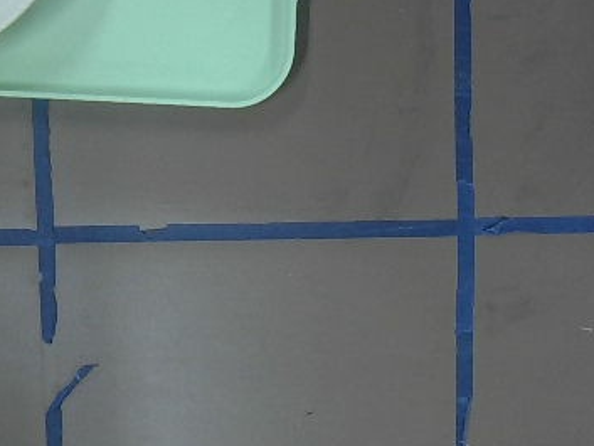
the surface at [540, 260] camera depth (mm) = 448
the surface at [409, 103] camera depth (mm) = 447
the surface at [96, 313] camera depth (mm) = 462
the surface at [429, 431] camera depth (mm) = 456
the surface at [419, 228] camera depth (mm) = 451
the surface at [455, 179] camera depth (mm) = 448
